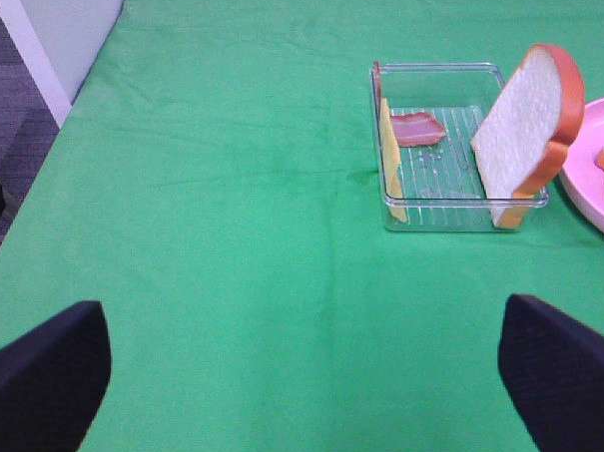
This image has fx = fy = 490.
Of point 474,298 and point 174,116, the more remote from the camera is point 174,116.
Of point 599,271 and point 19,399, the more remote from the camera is point 599,271.
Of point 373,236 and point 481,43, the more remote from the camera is point 481,43.
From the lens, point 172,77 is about 59cm away.
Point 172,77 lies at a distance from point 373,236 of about 32cm.
